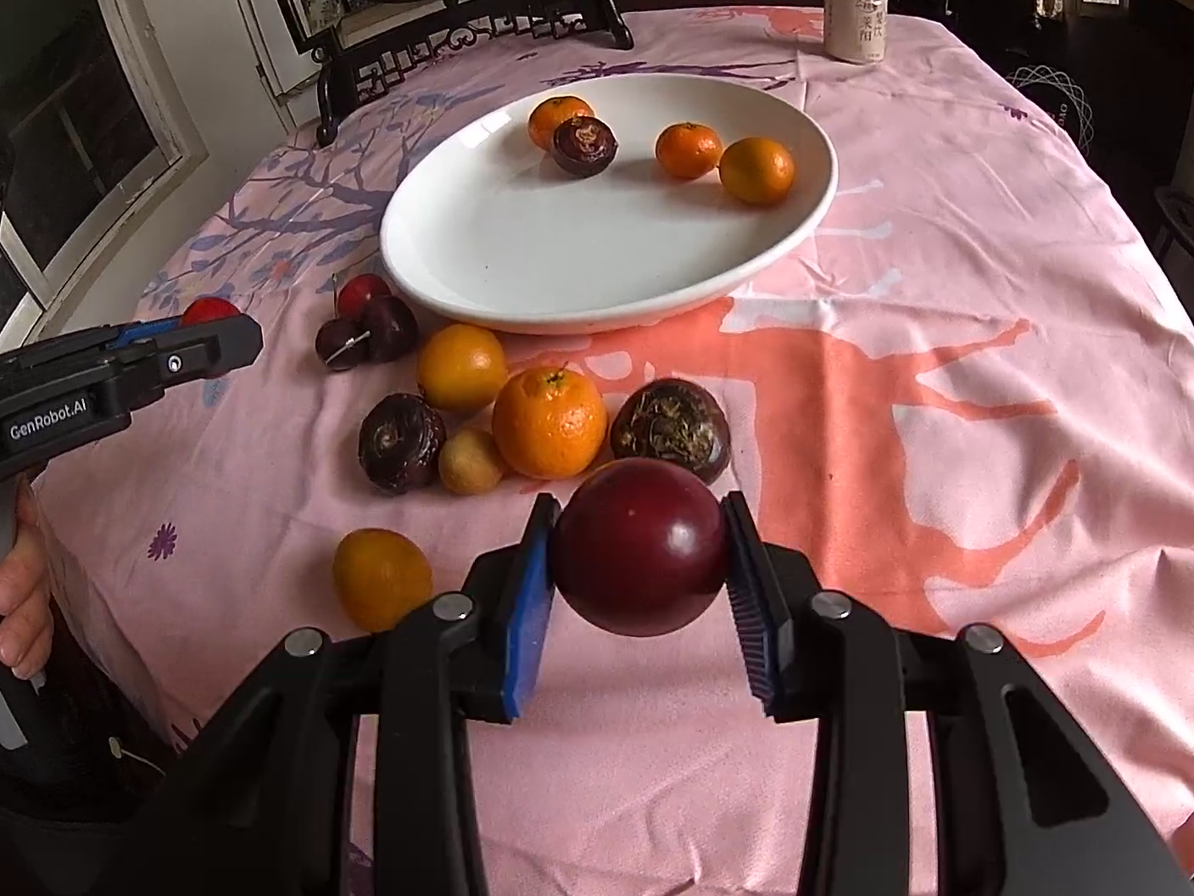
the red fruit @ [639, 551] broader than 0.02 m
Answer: yep
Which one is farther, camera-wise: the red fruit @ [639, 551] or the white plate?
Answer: white plate
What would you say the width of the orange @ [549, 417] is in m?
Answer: 0.039
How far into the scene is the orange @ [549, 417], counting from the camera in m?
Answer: 0.168
